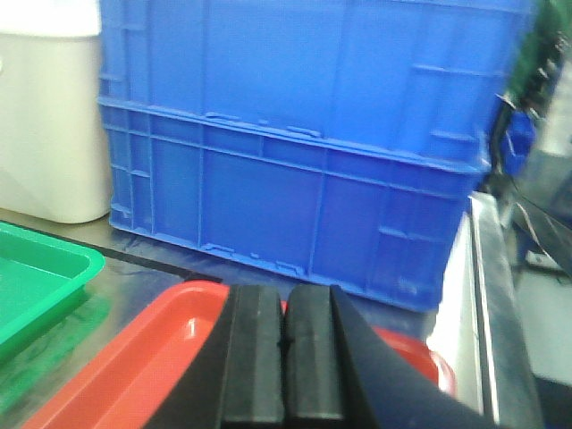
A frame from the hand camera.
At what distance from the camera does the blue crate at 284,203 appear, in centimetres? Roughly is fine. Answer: 47 centimetres.
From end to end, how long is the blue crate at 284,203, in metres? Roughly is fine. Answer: 0.39 metres.
